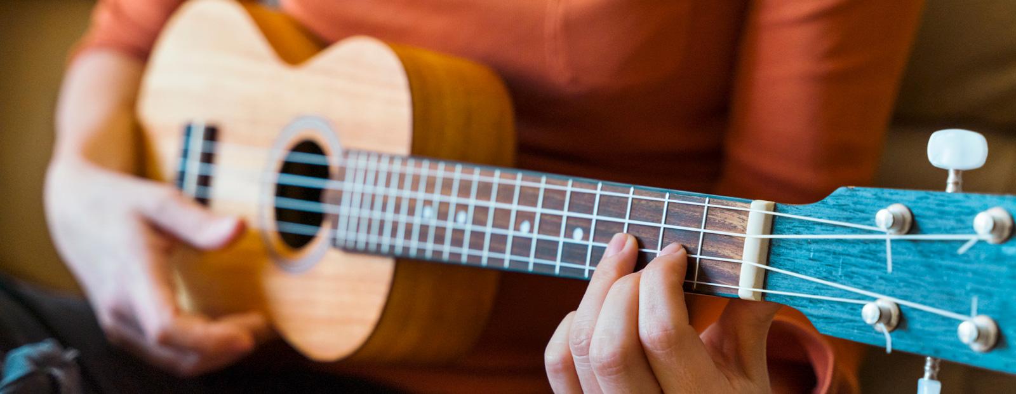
Prompt: Distance of the sound hole at (301, 196) from the lens, in inches? Leave out the unit.
Response: 20.4

Prompt: Is the tuning peg at (957, 154) or is the ukulele neck at (540, 220) the farther one from the camera?
Response: ukulele neck

Prompt: How far does the camera sit from the fret wire at (490, 217), in inches? Leave out the unit.
Response: 16.2

